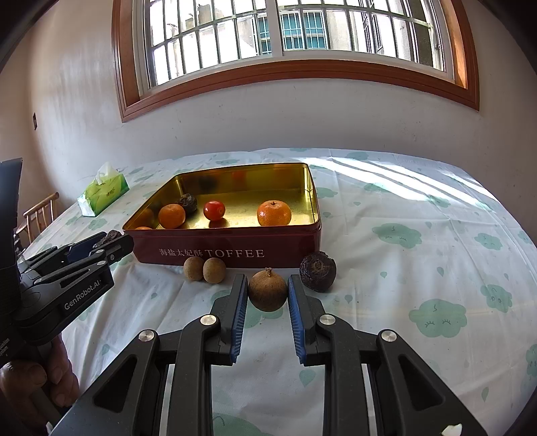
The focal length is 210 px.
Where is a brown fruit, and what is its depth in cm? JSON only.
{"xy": [267, 289], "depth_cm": 11.1}
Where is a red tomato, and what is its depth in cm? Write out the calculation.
Position in the image: (215, 209)
Edges: (203, 210), (225, 210)
Size in the image = 225 - 203 = 22 px
True size ≈ 3.1 cm
Depth = focal length · true size / size in the image = 210 · 3.1 / 22 = 29.6 cm
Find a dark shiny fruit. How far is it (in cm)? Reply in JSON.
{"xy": [318, 268], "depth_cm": 17.6}
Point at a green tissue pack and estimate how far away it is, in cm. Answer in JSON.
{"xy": [109, 185], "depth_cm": 40.3}
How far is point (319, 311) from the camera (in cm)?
8.7
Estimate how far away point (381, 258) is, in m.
0.20
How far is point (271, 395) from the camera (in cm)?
10.8
